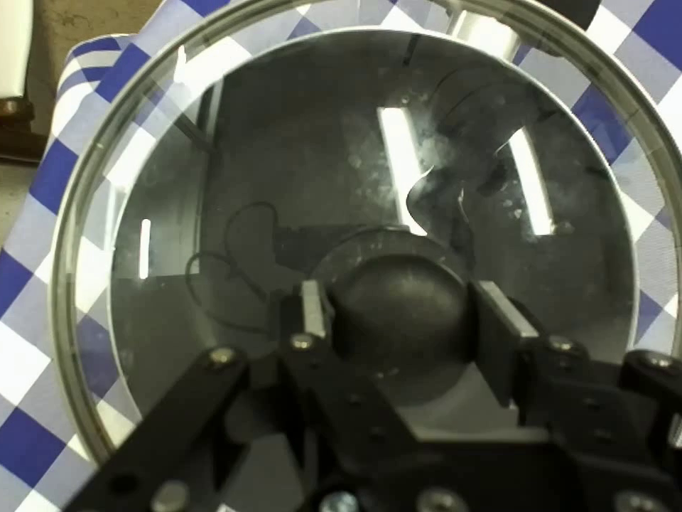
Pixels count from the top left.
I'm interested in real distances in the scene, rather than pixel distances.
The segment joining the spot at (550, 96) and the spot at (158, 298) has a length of 17.1 cm.
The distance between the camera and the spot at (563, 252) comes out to 21.2 cm.
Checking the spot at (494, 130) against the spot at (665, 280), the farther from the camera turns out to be the spot at (665, 280).
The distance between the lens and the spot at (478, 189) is 20.6 cm.
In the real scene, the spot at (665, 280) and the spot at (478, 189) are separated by 22.6 cm, point to point.
